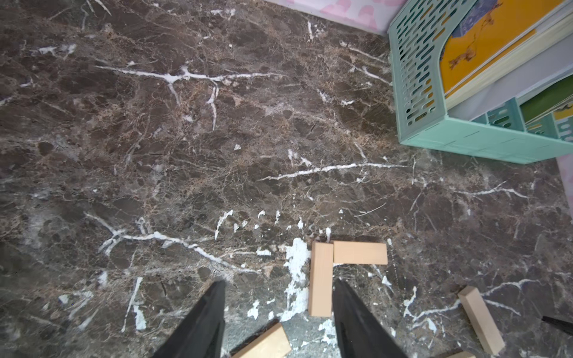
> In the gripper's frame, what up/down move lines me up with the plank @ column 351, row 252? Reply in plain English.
The up/down move of the end effector in its own frame that lines it up with the plank @ column 351, row 252 is 13.5 centimeters down.
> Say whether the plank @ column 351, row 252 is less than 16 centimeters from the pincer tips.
Nope
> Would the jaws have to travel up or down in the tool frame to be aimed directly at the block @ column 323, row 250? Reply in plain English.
In the gripper frame, the vertical direction toward the block @ column 323, row 250 is down.
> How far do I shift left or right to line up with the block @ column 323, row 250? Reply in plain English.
Seen from the wrist camera, the block @ column 323, row 250 is offset from the fingertips by 6.2 centimeters right.
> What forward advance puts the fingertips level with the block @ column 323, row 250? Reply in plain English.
Only counting the approach direction, the block @ column 323, row 250 is forward of the fingertip plane by 14.9 centimeters.
